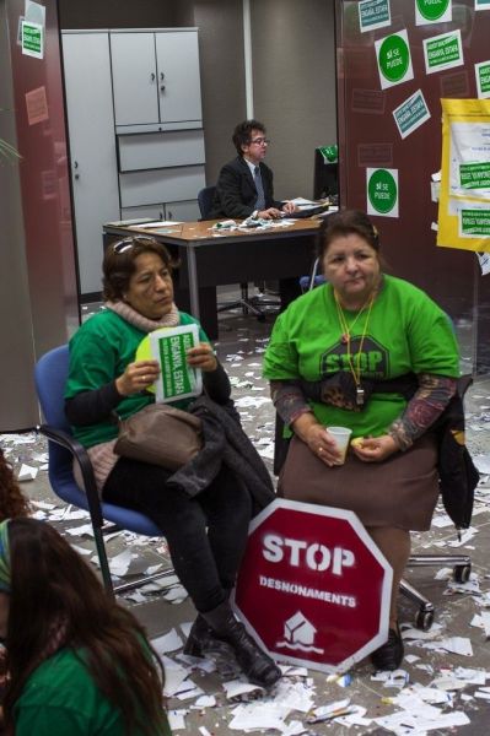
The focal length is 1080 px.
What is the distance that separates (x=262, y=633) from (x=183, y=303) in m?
4.88

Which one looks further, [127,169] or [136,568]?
[127,169]

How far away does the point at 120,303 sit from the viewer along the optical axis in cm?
343

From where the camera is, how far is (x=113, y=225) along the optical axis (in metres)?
8.00

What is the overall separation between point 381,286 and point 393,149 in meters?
2.42

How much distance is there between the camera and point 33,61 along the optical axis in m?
5.34

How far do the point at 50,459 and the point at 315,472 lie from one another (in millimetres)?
872

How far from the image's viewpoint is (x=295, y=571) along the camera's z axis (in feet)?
10.7

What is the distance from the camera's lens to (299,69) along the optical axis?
976 cm

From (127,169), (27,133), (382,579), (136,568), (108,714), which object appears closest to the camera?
(108,714)

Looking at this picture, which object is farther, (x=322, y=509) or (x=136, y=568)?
(x=136, y=568)

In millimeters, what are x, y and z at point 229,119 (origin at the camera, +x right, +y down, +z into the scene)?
(-152, -2364, 10250)

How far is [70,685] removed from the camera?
168cm

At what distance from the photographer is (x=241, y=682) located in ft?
10.4

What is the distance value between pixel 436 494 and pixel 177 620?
97cm

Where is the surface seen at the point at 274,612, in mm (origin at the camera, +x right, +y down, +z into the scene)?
(90, 746, 3285)

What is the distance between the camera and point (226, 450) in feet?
10.9

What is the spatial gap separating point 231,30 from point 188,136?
1139mm

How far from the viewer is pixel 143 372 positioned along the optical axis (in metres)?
3.21

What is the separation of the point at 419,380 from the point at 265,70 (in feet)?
24.0

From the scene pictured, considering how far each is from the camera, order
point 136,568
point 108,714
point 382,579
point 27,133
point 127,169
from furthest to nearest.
point 127,169, point 27,133, point 136,568, point 382,579, point 108,714

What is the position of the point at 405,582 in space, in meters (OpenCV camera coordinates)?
(0.53, 0.71, 3.57)

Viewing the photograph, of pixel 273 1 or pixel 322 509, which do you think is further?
pixel 273 1
